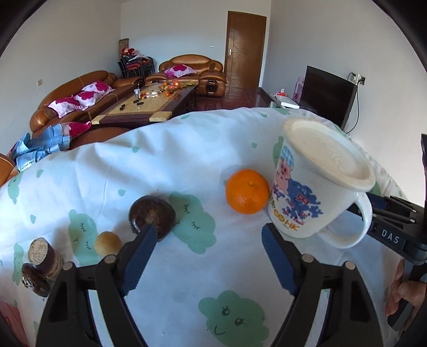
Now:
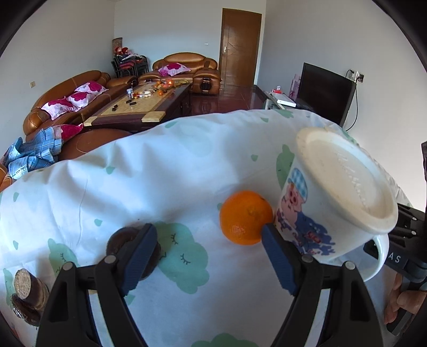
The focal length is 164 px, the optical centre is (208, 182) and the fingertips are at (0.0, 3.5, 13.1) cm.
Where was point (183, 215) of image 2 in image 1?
[195, 188]
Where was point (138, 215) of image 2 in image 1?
[158, 186]
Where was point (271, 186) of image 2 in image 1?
[268, 167]
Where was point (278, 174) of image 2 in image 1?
[274, 159]
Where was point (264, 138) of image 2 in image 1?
[263, 130]
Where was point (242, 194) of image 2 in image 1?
[244, 170]
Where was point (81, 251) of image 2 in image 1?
[102, 220]
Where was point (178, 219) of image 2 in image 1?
[191, 191]
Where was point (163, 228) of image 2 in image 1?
[177, 199]
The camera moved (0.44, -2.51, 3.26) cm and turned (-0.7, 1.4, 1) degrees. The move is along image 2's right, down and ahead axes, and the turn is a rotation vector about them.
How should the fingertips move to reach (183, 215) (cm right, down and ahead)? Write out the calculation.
Same point in image 1: (195, 188)
Lens distortion: small
With the camera's turn undone = (195, 188) rotated by (0.7, -1.4, -1) degrees = (191, 186)
Disparity in y = 186 - 215 = -29 px
Pixels from centre = 186 - 182 = 4 px
Depth = (focal length × move down - pixels from centre × move ahead) / disparity = (164 × (-2.51) - 4 × 3.26) / (-29) = (-411.64 - 13.04) / (-29) = -424.68 / (-29) = 14.6 cm
Right of the camera = (x - centre x) × depth / focal length = (183 - 208) × 14.6 / 164 = -2.2 cm
Down from the camera = (y - centre y) × depth / focal length = (215 - 182) × 14.6 / 164 = 2.9 cm
From the fingertips = (right, down, depth) - fingertips = (-2.2, 2.9, 14.6) - (0.0, 3.5, 13.1) = (-2.2, -0.6, 1.5) cm
Would the fingertips close on that exact spot? no
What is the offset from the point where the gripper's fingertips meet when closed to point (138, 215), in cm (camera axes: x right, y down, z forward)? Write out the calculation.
Same point in image 1: (158, 186)
Lens distortion: too large to triangulate
Depth by eye ≈ 13.3 cm
Right of the camera ≈ -6.1 cm
Down from the camera ≈ 2.9 cm
From the fingertips = (right, down, depth) - fingertips = (-6.1, 2.9, 13.3) - (0.0, 3.5, 13.1) = (-6.1, -0.6, 0.2) cm
Would the fingertips close on that exact spot? no
